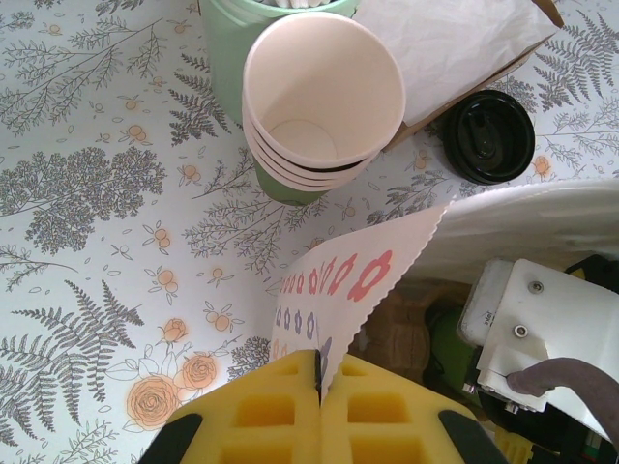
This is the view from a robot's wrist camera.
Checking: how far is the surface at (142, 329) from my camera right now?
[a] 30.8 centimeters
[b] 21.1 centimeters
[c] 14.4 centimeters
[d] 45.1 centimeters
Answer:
a
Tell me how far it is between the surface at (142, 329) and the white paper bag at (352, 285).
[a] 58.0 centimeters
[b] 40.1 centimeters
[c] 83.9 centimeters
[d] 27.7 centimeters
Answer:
d
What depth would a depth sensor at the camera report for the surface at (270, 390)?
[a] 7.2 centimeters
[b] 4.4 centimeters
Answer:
a
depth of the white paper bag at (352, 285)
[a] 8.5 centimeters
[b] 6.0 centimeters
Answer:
a
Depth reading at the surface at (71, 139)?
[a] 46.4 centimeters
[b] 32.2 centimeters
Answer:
b
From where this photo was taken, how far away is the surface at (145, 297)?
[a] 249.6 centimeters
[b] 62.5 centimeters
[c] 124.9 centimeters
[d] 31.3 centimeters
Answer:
d
